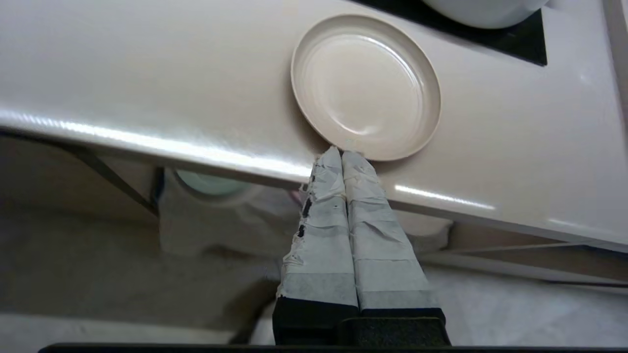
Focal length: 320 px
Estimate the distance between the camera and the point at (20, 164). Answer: Its depth is about 407 millimeters.
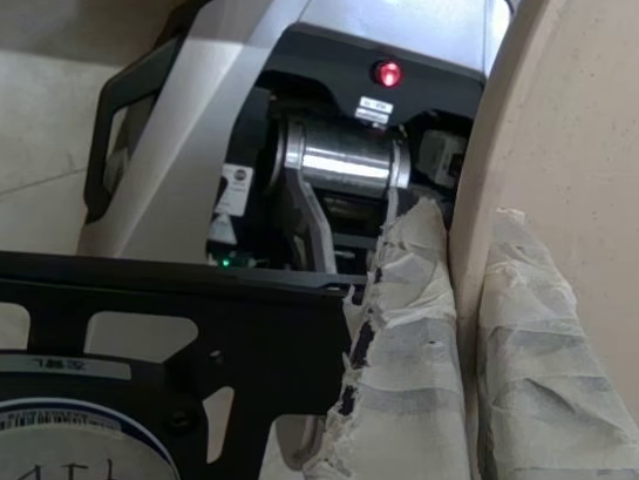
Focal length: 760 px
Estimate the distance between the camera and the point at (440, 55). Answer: Its depth is about 881 millimeters.
